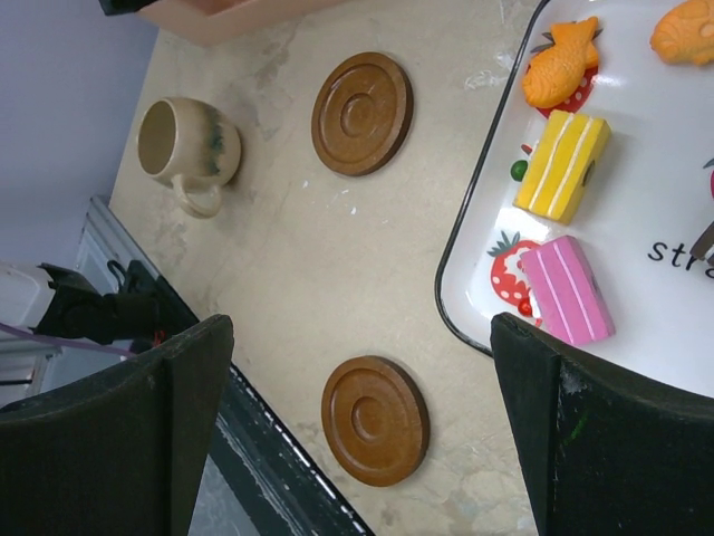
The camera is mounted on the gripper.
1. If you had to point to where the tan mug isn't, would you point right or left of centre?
right
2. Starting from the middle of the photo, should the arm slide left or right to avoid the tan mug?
right
